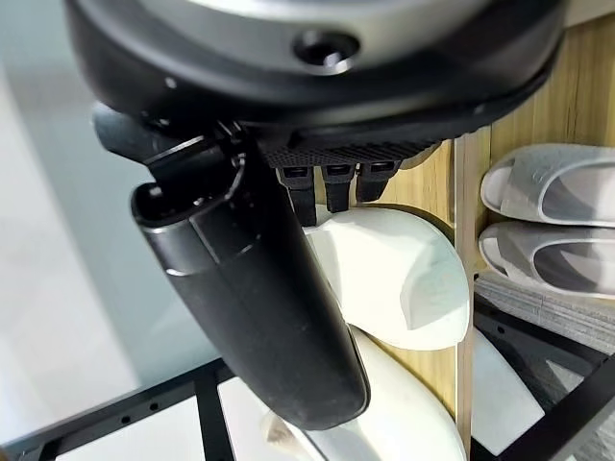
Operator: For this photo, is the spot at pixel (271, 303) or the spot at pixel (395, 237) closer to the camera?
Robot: the spot at pixel (271, 303)
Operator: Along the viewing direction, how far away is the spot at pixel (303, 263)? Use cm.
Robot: 7 centimeters
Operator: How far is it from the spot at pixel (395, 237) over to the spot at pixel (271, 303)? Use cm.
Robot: 11 centimeters
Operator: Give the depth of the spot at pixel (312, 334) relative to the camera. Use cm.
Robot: 7 centimeters
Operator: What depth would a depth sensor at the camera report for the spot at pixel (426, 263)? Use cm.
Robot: 15 centimeters
